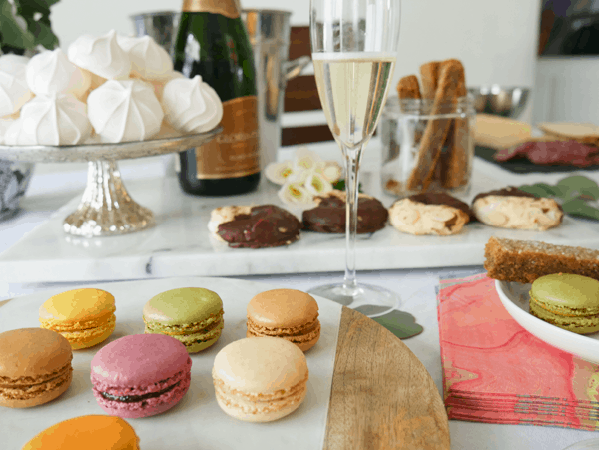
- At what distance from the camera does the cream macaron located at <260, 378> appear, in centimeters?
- 37.4 cm.
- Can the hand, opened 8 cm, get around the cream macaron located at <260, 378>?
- Yes.
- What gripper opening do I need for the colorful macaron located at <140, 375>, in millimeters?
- 49 mm.
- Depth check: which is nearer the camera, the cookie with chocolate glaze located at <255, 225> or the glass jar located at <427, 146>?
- The cookie with chocolate glaze.
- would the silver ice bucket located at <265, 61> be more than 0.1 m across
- Yes.
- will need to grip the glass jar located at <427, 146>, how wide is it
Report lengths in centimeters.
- 9.7 cm.
